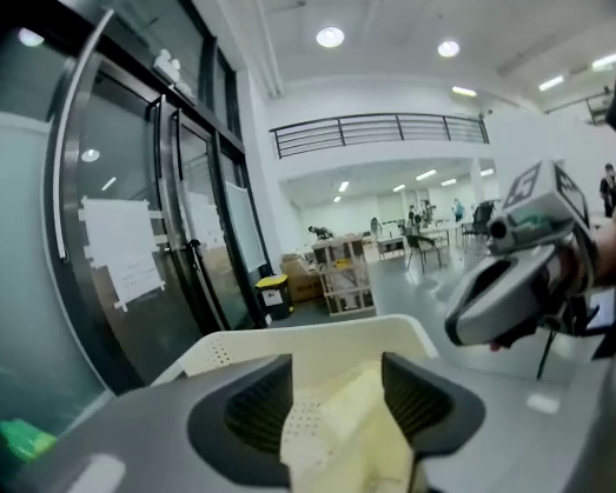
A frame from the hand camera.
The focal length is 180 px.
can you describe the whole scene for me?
two dark gripper fingers are in front of a pale container with holes in it, with something pale yellow between them. tall glass doors with paper taped on them are on the left, and a handheld device with a marker cube is on the right. behind that is a large white room with tables, chairs, a few people and a railed upper level.
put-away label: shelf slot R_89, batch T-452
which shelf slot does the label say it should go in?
it should go in shelf slot R_89.
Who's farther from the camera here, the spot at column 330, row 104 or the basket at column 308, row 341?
spot at column 330, row 104
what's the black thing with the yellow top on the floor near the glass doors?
a trash bin
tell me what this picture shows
a gripper's view of a pale plastic container in a big bright indoor workspace.
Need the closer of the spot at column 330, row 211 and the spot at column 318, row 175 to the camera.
spot at column 318, row 175
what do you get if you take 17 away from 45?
45 minus 17 is 28.
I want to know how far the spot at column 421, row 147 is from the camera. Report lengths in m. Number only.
3.73
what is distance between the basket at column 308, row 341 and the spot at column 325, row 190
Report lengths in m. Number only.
5.05
